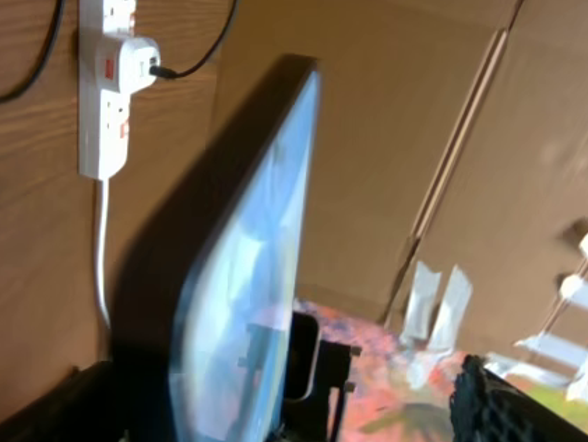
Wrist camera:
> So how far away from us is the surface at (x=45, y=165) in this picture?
0.419 m
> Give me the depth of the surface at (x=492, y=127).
0.756 m
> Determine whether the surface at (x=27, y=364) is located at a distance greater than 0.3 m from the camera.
yes
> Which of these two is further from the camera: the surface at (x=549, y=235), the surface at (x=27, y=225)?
the surface at (x=549, y=235)
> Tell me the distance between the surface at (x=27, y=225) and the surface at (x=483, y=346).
0.869 m
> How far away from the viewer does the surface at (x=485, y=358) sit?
0.956 m
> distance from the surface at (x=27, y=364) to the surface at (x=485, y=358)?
0.849 m
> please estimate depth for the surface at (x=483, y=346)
0.943 m
